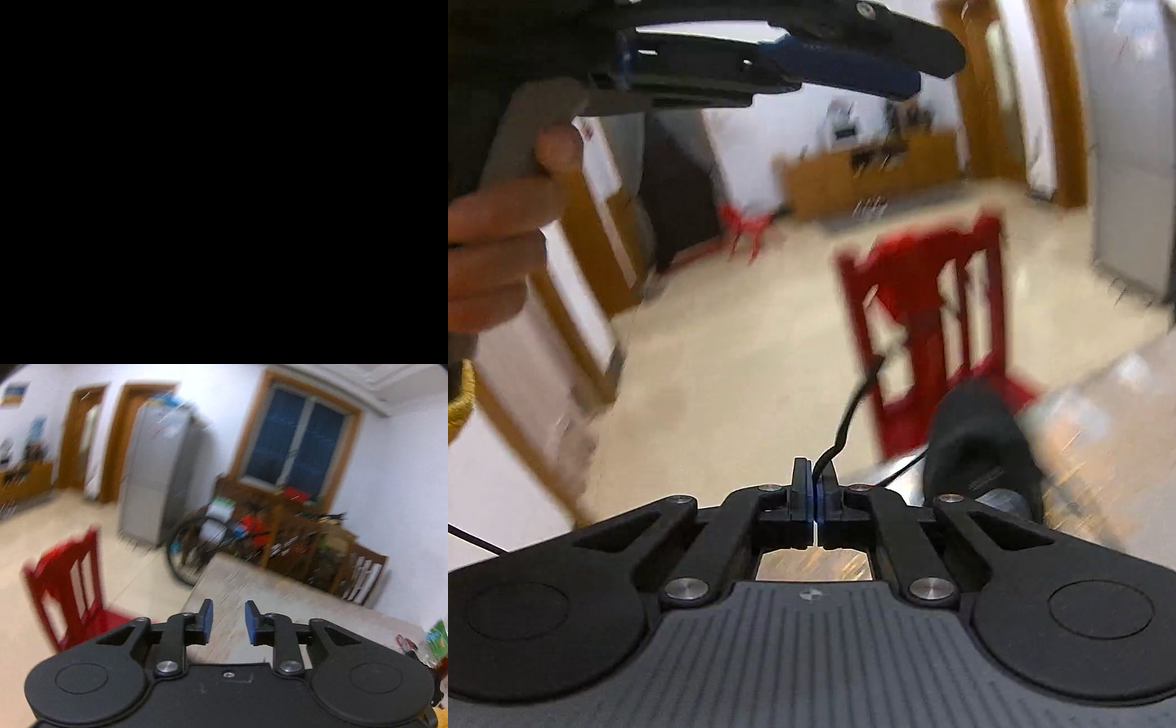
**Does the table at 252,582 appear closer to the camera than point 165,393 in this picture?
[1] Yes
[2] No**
[1]

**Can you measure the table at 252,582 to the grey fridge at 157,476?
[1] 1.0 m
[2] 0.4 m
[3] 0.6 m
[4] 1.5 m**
[4]

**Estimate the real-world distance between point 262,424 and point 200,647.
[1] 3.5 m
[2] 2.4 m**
[2]

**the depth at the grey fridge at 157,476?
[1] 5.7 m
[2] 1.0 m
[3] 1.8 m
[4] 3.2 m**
[3]

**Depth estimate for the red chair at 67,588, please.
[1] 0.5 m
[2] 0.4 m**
[1]

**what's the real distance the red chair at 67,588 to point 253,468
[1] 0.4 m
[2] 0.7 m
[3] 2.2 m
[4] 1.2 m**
[3]

